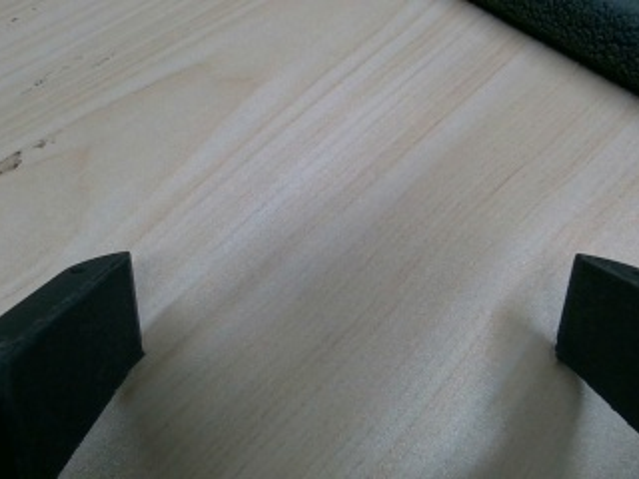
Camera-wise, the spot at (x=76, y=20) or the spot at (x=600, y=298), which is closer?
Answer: The spot at (x=600, y=298)
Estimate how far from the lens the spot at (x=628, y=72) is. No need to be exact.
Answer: 13 centimeters
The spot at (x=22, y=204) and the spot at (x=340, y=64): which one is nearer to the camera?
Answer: The spot at (x=22, y=204)
